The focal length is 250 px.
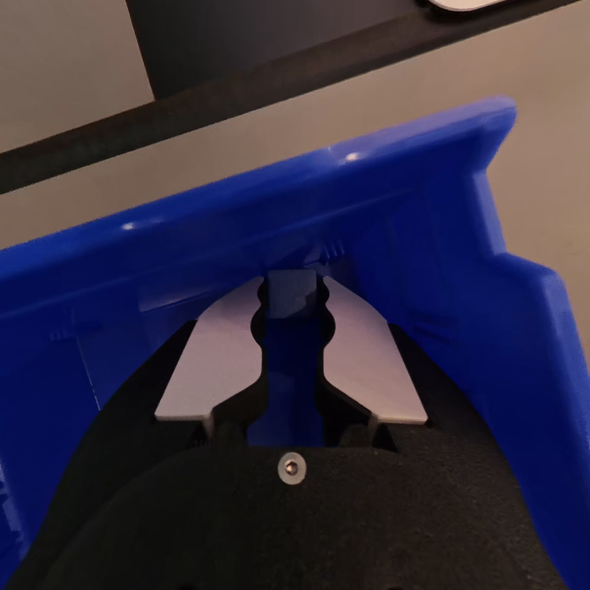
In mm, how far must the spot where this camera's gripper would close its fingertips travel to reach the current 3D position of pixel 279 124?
96

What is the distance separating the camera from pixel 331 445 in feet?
0.498

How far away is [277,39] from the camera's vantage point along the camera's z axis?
14.7 cm

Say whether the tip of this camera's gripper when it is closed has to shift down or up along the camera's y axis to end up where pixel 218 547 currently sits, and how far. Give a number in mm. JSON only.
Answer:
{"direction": "down", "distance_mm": 48}

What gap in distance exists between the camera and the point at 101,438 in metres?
0.057

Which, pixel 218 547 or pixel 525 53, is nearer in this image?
pixel 218 547

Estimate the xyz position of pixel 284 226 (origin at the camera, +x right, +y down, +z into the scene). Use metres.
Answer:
(-0.003, -0.020, 0.072)

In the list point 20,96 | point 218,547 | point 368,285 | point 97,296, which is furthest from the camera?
point 20,96

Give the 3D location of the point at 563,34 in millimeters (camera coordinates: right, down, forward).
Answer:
(151, -146, 139)

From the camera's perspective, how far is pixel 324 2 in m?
0.145

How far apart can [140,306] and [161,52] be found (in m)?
0.156

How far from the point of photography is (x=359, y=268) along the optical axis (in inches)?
5.59

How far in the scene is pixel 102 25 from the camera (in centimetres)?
15.2

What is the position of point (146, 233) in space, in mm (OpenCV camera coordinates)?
(-32, -13, 53)

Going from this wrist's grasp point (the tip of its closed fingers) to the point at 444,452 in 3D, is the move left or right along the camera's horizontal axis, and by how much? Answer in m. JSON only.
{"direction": "right", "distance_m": 0.035}

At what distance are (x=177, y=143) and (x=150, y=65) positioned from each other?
50mm

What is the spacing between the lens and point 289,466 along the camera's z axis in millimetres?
52

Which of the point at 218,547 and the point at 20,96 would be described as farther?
the point at 20,96

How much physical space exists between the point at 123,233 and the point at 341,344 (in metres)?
0.068

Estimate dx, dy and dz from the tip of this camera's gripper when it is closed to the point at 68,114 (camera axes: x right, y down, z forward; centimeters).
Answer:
(-14.2, -10.6, 1.2)

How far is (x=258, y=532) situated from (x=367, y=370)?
0.047 m

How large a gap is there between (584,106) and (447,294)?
17.1cm

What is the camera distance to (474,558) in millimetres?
39

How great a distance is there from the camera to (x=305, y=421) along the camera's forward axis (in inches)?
6.07

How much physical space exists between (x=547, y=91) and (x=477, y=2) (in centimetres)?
6.3

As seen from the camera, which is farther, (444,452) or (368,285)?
(368,285)

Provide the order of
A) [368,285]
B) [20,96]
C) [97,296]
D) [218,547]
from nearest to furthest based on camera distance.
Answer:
[218,547] < [97,296] < [368,285] < [20,96]
